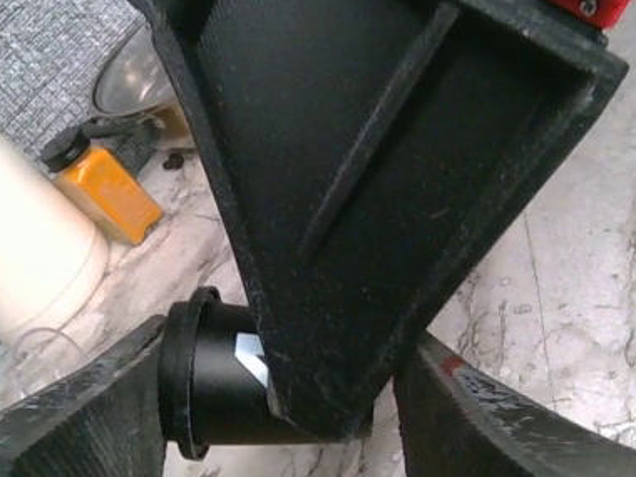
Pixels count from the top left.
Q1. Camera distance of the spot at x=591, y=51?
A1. 84 millimeters.

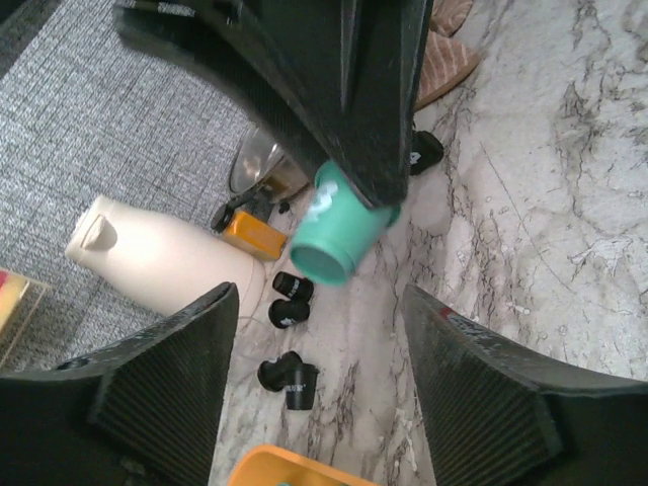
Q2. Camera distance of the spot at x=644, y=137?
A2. 266 millimeters.

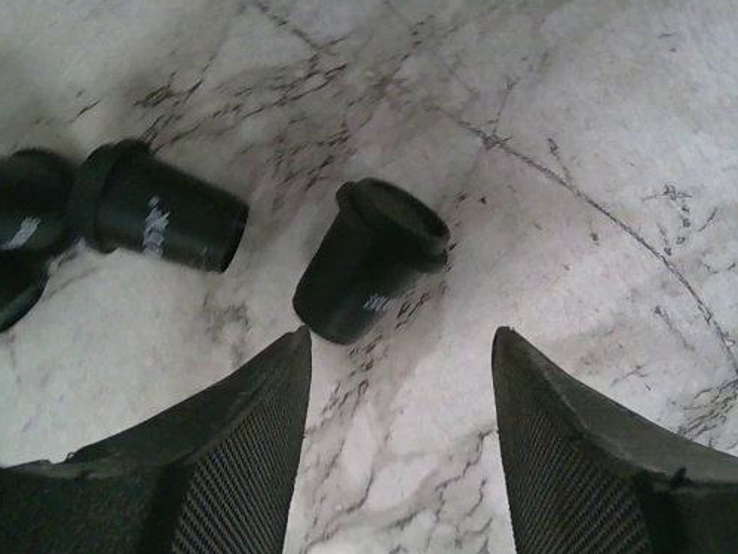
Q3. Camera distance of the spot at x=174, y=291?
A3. 202 millimeters.

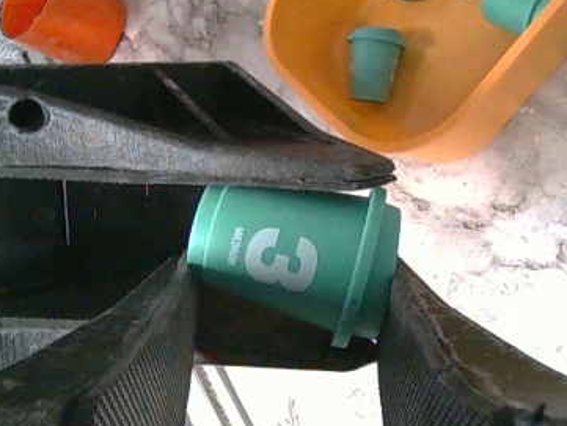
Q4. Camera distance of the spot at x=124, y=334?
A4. 95 millimeters.

